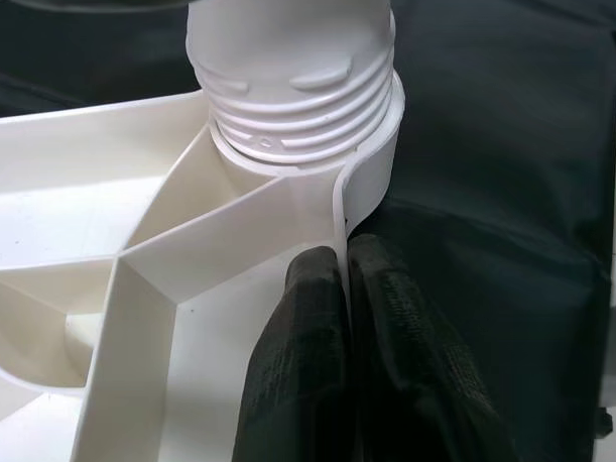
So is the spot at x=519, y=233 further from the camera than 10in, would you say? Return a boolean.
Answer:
false
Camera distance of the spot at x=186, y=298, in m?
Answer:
0.135m
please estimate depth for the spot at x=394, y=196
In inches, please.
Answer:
5.5in
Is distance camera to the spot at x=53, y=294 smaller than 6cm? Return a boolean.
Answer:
false
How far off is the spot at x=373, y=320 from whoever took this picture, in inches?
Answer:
2.6in
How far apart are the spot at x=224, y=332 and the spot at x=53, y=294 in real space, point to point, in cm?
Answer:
5.7cm
